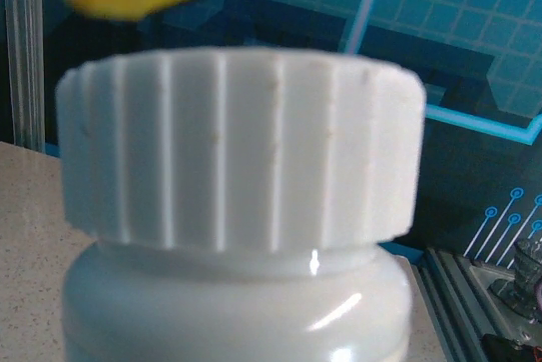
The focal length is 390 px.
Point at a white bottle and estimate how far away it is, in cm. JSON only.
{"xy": [238, 180], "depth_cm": 4.6}
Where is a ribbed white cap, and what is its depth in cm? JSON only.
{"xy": [262, 150], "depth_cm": 4.5}
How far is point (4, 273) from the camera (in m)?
0.39
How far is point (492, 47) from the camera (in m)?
0.51
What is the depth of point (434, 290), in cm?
56.7
